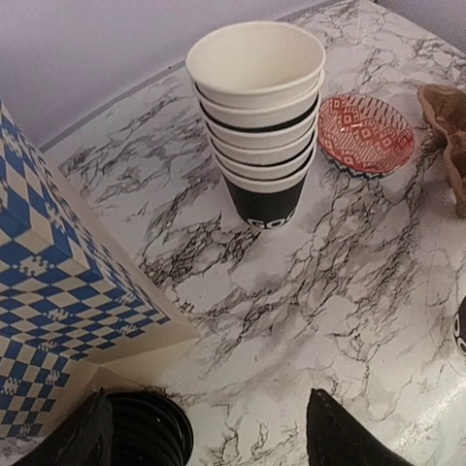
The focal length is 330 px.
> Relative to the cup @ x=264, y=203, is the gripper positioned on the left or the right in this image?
Left
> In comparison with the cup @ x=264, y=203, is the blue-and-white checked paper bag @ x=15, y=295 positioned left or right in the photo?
Left
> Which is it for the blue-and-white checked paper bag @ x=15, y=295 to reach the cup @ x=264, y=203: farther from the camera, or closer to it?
Farther
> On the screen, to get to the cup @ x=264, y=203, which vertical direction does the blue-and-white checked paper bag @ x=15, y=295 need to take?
Up
